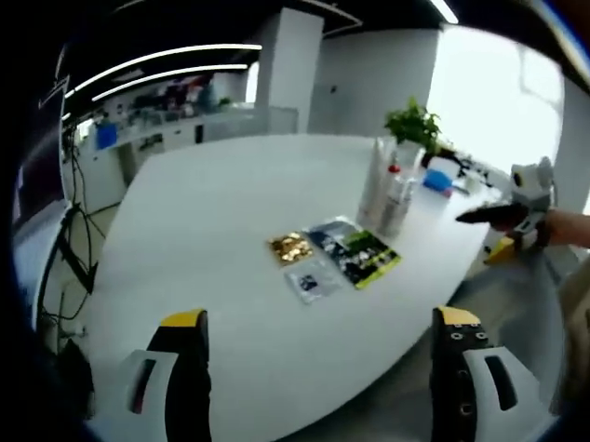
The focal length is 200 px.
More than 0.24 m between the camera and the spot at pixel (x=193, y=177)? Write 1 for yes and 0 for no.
1
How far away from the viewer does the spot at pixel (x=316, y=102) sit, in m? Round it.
Approx. 3.1 m.
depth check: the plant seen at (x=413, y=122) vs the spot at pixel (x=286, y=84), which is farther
The spot at pixel (x=286, y=84).
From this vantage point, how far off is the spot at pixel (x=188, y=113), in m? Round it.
Approx. 3.2 m.
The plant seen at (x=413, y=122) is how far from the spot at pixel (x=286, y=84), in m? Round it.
Approx. 2.1 m.
